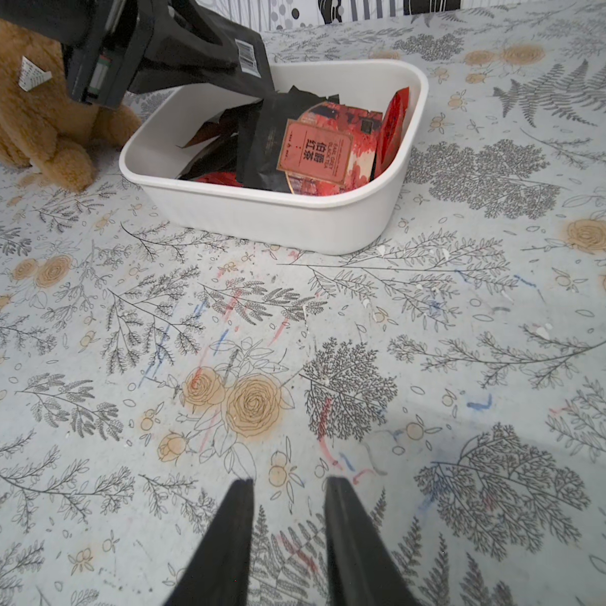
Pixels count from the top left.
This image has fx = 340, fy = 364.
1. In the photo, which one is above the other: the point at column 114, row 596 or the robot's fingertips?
The robot's fingertips appear above the point at column 114, row 596 in the photo.
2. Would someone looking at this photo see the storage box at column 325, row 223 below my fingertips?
No.
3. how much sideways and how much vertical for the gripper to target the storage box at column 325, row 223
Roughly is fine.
Go 2 cm right and 3 cm up.
